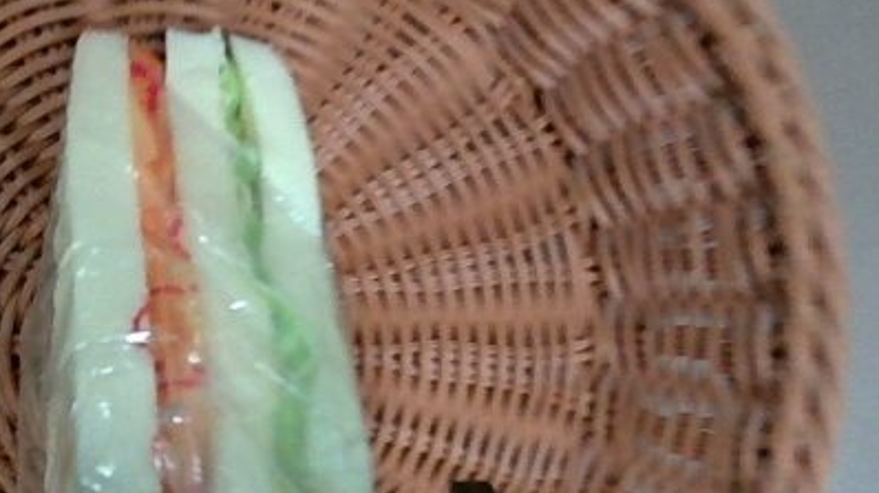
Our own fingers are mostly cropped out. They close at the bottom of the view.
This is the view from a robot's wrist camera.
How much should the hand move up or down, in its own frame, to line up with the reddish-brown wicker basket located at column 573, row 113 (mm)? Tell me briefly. Roughly 68 millimetres up.
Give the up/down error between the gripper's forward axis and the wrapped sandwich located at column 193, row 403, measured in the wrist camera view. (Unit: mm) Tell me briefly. Estimate: 26 millimetres up.
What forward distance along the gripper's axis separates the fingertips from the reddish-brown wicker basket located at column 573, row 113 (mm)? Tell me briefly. Around 59 millimetres to go.
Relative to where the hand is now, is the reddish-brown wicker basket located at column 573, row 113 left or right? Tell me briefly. Confirmed: right.
